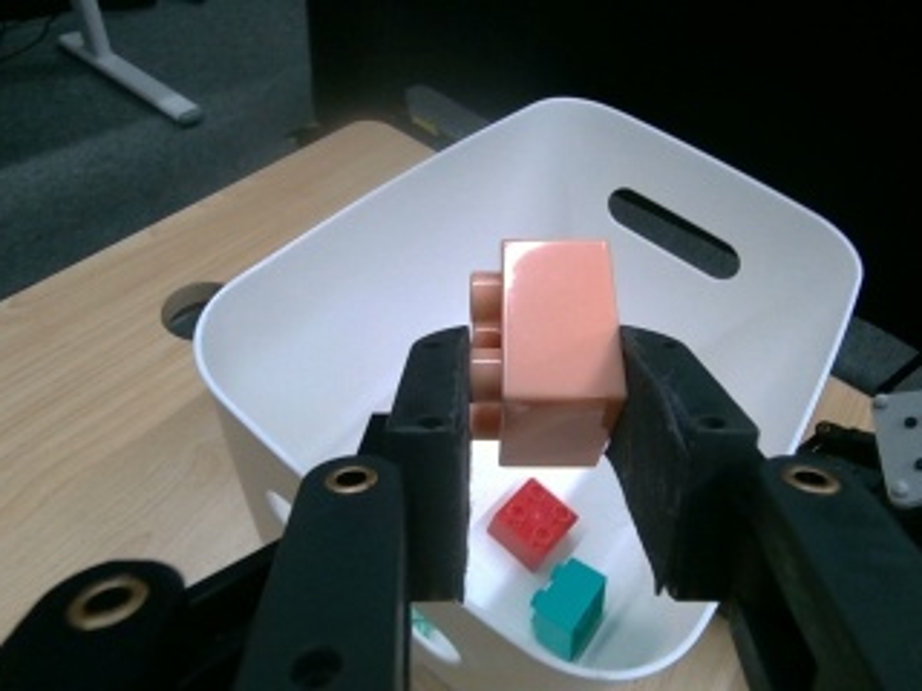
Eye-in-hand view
In reality, the red brick seen at (534, 522) is 0.034m wide.
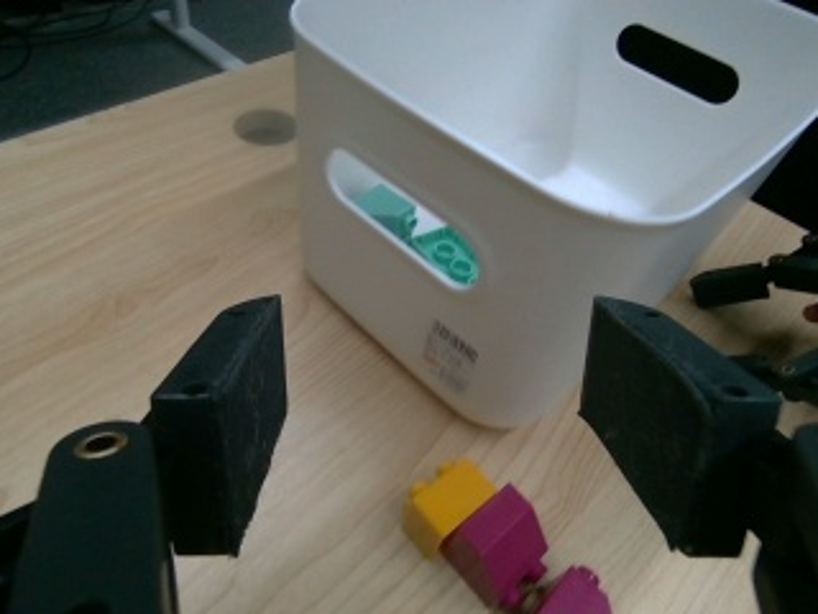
In reality, the yellow brick seen at (451, 500) is 0.022m wide.
